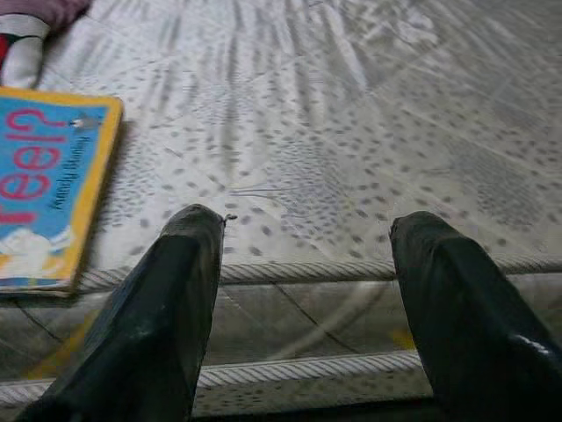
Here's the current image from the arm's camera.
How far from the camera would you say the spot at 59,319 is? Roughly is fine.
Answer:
Roughly 8 inches.
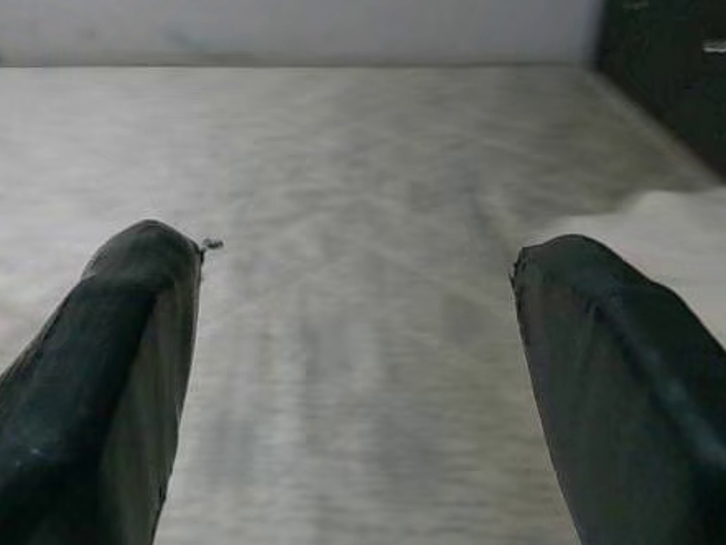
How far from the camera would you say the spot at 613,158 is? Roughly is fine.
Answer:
Roughly 40 inches.
